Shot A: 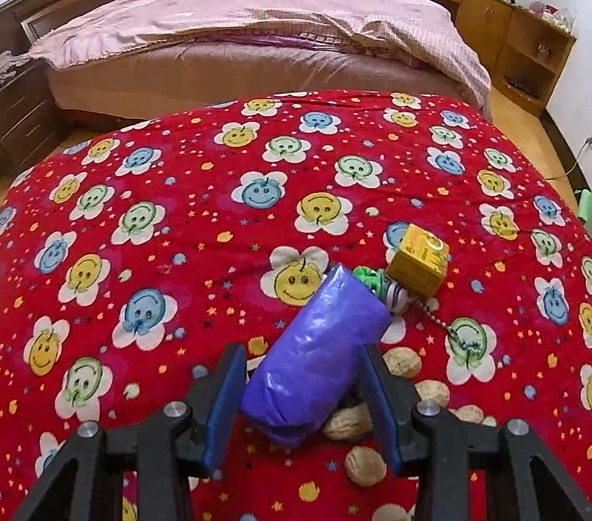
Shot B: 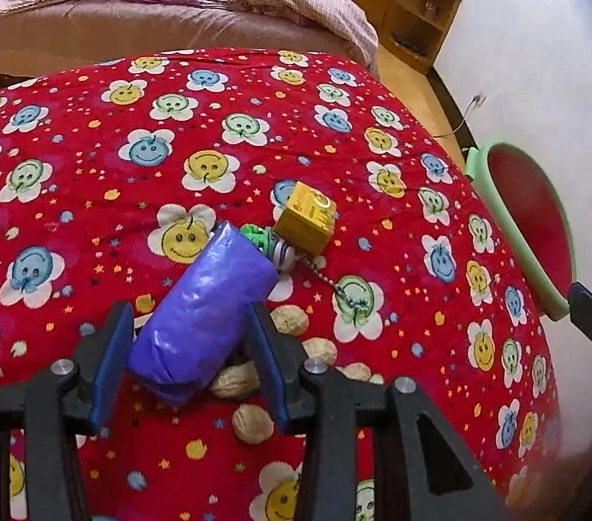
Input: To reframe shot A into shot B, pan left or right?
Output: Right
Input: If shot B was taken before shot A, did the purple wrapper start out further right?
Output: No
